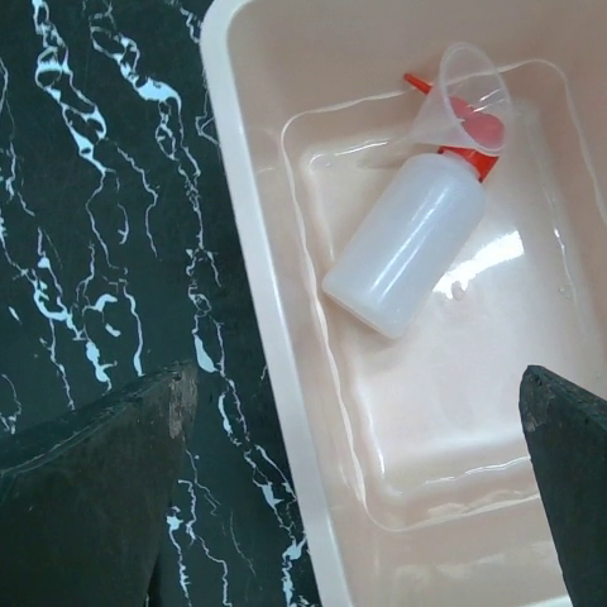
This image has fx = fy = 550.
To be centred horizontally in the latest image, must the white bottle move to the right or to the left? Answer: Left
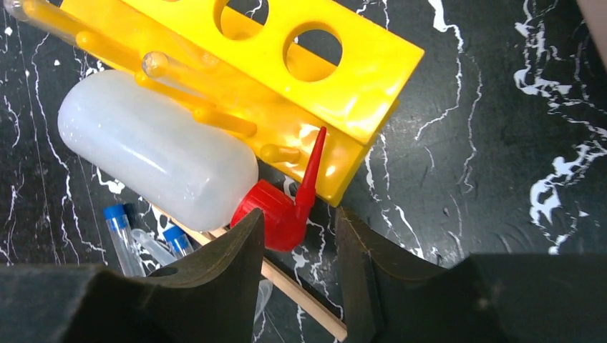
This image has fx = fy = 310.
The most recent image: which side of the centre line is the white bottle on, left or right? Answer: Left
